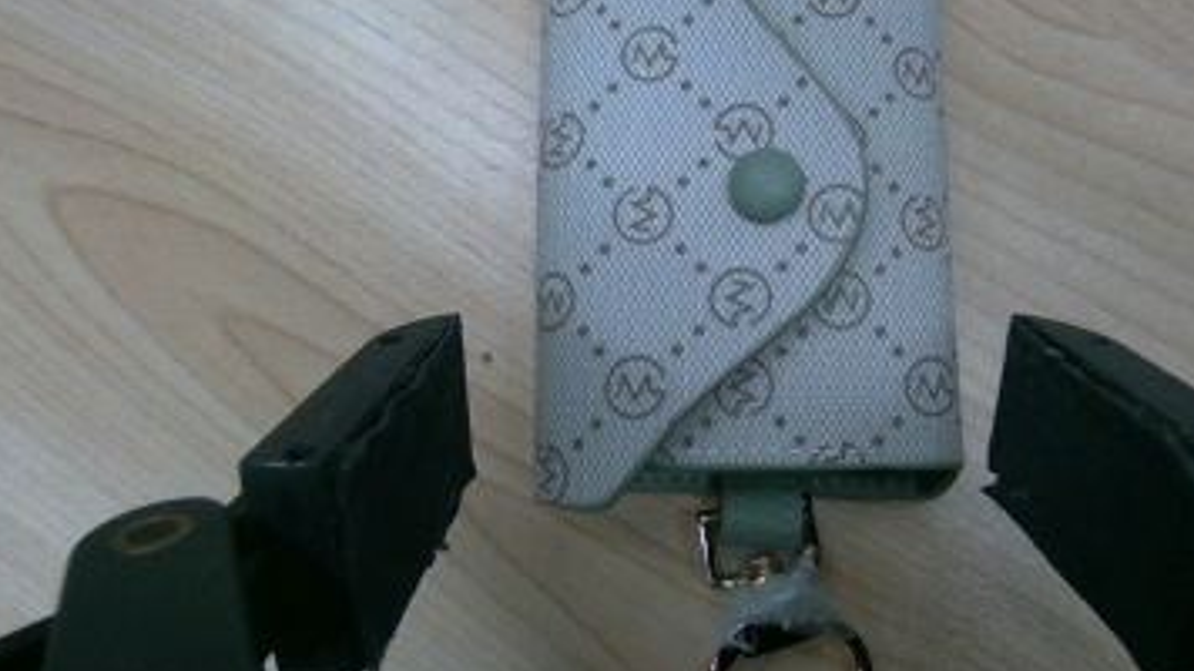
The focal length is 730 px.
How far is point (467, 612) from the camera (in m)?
0.118
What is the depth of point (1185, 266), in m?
0.126
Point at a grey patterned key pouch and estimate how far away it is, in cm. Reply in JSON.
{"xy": [746, 364], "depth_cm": 9.8}
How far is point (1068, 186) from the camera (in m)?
0.128
